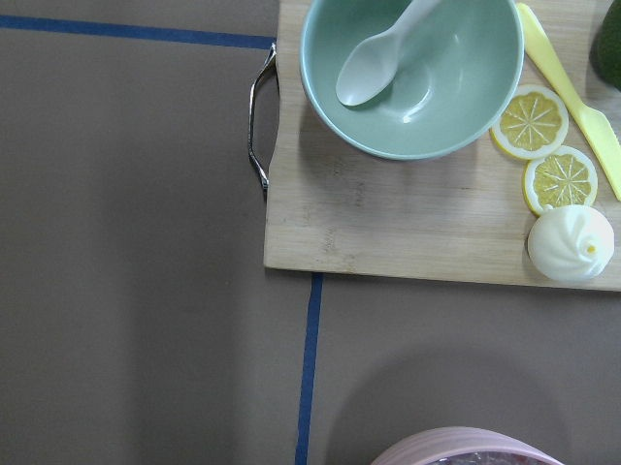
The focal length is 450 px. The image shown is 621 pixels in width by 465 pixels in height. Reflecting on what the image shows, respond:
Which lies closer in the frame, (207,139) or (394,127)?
(394,127)

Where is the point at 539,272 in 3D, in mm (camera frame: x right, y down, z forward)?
(179, 33, 353)

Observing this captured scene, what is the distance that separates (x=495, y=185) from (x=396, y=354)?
0.15m

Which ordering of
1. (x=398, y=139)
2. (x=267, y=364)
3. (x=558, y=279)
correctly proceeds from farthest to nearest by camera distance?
(x=267, y=364), (x=558, y=279), (x=398, y=139)

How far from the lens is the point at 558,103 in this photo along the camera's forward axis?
0.35 m

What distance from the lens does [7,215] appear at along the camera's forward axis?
35.9 cm

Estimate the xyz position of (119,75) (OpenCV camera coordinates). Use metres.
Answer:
(-0.152, -0.124, 0.355)

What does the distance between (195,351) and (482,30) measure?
1.038 ft

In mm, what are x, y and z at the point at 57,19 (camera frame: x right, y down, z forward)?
(-201, -168, 354)

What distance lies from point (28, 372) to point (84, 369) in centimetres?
4.6

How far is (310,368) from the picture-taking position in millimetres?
362

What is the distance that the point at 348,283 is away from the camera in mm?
360

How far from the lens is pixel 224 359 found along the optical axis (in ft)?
1.19

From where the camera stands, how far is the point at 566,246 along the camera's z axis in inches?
12.60

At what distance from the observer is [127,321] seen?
14.22 inches

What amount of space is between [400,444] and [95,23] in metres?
0.40

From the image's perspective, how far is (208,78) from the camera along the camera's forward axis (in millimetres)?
355

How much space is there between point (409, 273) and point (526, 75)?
179 millimetres

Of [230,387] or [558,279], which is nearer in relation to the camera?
[558,279]

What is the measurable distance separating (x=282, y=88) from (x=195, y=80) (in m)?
0.07

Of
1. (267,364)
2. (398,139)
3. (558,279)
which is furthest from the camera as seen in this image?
(267,364)

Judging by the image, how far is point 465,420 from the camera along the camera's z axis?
36.4 cm

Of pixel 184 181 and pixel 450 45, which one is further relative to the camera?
pixel 184 181
